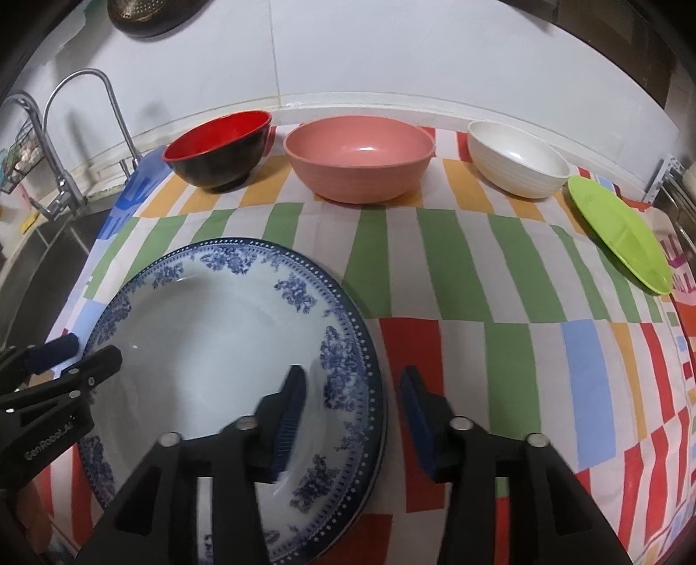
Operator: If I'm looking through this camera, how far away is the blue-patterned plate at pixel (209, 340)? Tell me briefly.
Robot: 5.2 in or so.
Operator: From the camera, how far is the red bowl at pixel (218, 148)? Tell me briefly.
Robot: About 6.8 in.
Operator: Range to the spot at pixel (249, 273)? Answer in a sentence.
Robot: The depth is 5.9 in.
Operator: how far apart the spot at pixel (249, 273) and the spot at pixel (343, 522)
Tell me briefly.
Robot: Close to 5.4 in.
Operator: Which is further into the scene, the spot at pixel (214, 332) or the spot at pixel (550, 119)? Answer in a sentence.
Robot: That's the spot at pixel (550, 119).
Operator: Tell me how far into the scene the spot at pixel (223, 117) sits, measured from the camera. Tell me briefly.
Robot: Somewhere near 9.2 in.
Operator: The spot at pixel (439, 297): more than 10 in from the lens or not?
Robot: nope
